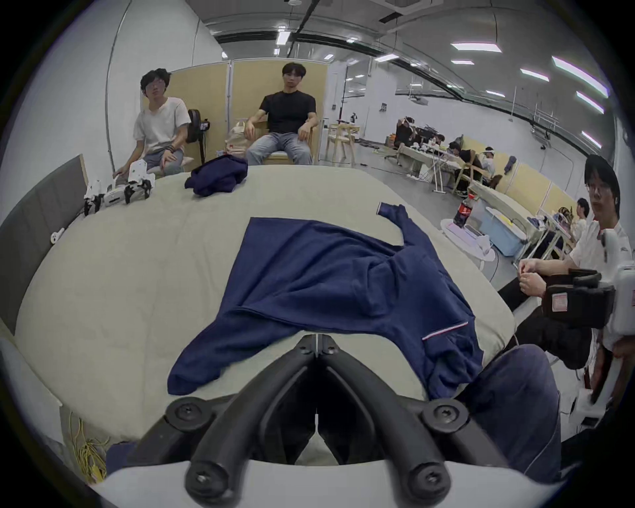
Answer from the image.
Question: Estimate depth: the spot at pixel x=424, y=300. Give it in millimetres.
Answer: ~306 millimetres

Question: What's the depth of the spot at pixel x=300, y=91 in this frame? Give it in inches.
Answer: ~51.0 inches

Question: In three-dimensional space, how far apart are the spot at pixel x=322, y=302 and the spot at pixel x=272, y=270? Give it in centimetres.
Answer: ~12.2 centimetres

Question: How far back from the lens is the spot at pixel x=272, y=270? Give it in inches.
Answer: ~14.2 inches

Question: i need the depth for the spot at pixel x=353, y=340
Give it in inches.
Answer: ~11.0 inches

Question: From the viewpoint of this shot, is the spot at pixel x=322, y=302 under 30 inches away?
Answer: yes

